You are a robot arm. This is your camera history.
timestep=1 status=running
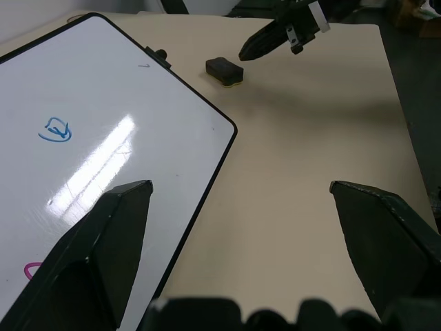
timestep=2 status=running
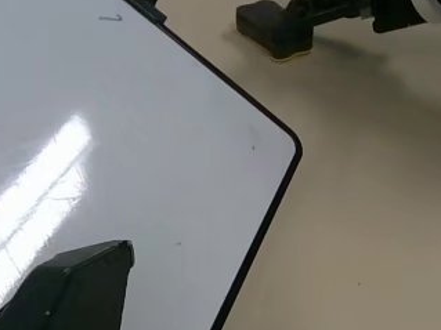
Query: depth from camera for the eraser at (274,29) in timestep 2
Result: 400 millimetres.
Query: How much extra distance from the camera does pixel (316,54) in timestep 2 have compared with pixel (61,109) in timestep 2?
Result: 162 millimetres.
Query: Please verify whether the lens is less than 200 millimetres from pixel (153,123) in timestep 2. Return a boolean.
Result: False
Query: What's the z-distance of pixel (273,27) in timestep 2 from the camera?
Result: 402 millimetres.
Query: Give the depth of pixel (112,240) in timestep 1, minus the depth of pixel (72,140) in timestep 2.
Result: -177 millimetres.
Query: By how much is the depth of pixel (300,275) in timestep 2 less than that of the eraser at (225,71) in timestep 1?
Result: 151 millimetres.
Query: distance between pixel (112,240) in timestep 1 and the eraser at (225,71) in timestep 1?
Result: 380 millimetres.
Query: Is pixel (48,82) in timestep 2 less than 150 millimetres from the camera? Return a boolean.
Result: False
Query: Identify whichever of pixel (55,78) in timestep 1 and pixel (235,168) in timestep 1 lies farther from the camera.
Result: Pixel (235,168) in timestep 1.
